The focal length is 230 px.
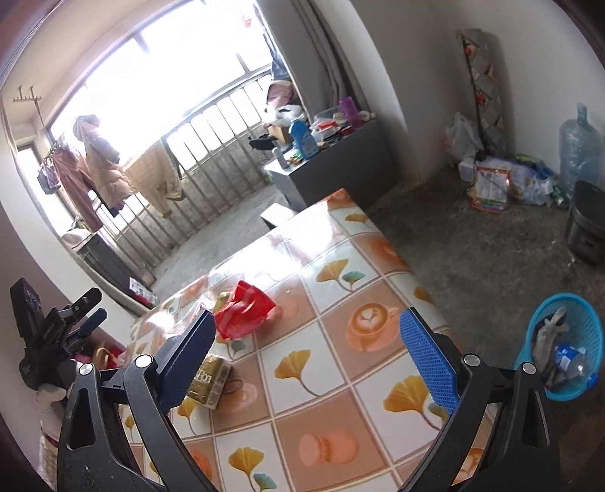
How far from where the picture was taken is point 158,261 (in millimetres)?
2199

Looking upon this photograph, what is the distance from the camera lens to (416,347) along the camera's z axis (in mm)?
88

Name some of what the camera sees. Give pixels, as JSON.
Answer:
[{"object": "white glove", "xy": [49, 392]}]

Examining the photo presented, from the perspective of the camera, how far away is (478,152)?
91.8 centimetres

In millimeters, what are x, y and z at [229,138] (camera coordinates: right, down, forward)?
(-777, -1062, 1969)

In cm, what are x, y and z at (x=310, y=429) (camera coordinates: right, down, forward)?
(0.1, 18.5, 18.4)

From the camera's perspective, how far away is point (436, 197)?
1.02 m

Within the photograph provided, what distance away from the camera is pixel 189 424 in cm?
23.2

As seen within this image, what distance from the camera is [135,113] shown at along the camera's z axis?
151.5 centimetres

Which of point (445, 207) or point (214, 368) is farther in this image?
point (445, 207)

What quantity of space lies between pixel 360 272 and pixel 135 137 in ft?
8.29

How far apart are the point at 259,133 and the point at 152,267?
6.132ft

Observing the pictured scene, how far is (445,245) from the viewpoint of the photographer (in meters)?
0.81

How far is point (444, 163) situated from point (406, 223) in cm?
53.1

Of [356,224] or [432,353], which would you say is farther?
[356,224]

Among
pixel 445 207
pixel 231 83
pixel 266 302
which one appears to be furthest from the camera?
pixel 231 83

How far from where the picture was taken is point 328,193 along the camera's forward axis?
1.07 metres

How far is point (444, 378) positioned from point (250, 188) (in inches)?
94.91
